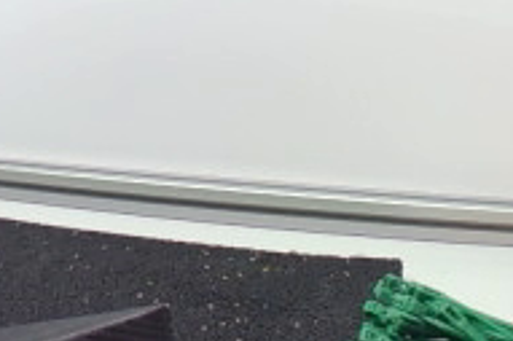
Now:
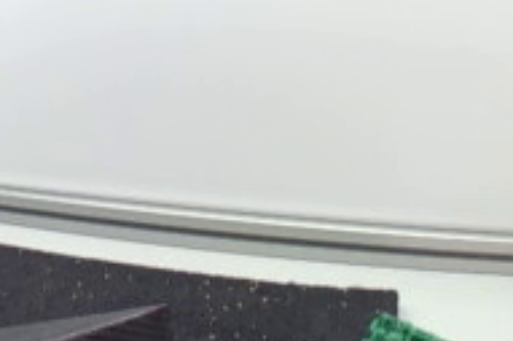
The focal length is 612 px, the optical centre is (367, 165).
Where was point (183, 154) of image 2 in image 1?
[183, 126]
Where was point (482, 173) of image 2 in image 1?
[486, 144]
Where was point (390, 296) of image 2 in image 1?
[394, 265]
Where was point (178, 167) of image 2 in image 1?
[178, 139]
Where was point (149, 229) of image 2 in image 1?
[148, 202]
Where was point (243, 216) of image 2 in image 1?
[243, 187]
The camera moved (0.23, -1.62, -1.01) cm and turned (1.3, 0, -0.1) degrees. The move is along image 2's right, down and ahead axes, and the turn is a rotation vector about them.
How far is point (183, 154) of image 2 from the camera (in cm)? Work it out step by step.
Same point in image 1: (183, 126)
Lens distortion: too large to triangulate
Depth ≈ 65.7 cm
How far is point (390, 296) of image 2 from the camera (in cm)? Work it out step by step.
Same point in image 1: (394, 265)
Lens distortion: small
Without the rotation = (394, 265) rotated by (-1.3, 0, 0.1) degrees = (394, 279)
Parallax in y = 279 - 296 = -17 px
Pixels from centre = 279 - 165 = 114 px
Depth = (focal length · move down - pixels from centre · move ahead) / parallax = (612 · (-1.62) - 114 · (-1.01)) / (-17) = (-991.44 - (-115.14)) / (-17) = -876.3 / (-17) = 51.5 cm
